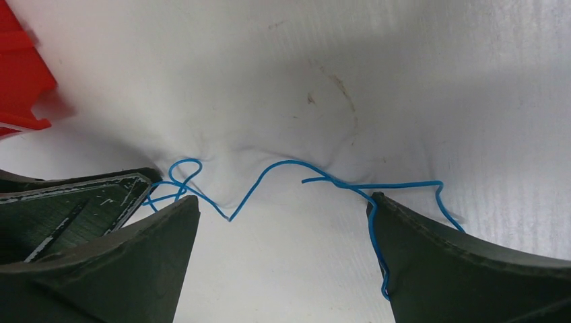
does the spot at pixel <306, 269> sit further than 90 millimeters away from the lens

yep

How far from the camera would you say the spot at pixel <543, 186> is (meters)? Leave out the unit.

0.116

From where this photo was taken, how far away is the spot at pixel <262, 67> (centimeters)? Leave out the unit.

14.2

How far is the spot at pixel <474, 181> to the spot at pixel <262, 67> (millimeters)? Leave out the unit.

111

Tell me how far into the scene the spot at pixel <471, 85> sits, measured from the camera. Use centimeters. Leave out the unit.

11.0

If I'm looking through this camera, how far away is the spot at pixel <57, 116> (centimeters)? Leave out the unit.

23.8

